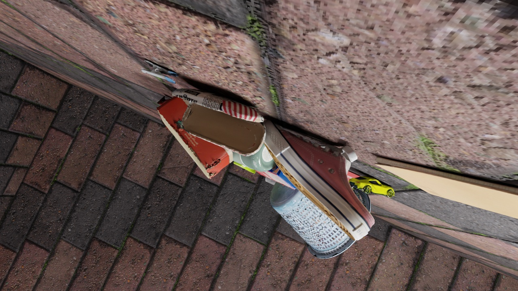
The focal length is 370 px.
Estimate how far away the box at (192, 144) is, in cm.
74.3
